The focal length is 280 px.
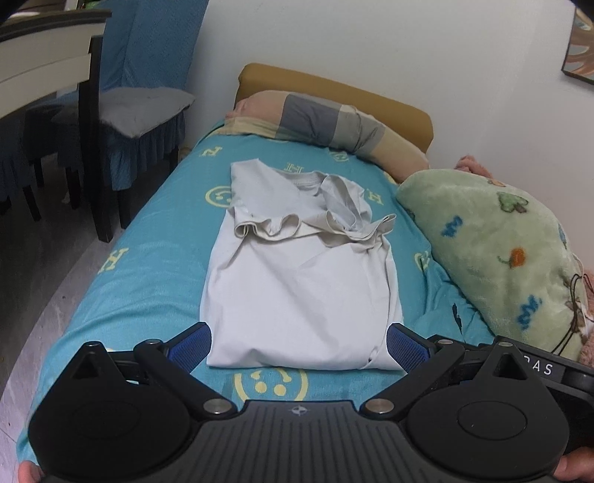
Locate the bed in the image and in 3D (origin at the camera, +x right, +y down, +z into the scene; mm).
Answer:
[141,290], at (-191, 37, 295)

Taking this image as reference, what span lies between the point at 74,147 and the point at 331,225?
86.2 centimetres

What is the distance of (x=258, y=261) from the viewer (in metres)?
0.358

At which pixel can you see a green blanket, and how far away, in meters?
(493, 253), 0.433 meters

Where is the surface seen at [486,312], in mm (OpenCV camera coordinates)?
(354, 100, 430)

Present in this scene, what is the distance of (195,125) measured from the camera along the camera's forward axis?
1169 mm

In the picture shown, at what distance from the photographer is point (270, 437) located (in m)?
0.050

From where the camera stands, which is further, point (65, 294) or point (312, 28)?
point (312, 28)

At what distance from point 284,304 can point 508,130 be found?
139.8 centimetres

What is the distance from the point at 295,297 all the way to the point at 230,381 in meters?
0.117

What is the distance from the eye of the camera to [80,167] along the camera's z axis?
63.3cm

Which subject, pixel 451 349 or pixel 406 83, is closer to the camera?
pixel 451 349

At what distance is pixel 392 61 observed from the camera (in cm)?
93.1

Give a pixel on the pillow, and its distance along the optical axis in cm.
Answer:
[327, 126], 75.1 cm

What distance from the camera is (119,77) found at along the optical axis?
83.8 cm

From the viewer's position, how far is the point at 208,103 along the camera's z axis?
43.09 inches

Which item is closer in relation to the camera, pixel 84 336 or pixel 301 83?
pixel 84 336

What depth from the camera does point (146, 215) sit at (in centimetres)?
41.2

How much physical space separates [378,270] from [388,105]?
95.3cm

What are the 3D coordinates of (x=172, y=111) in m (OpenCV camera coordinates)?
(-0.437, -0.510, 0.783)
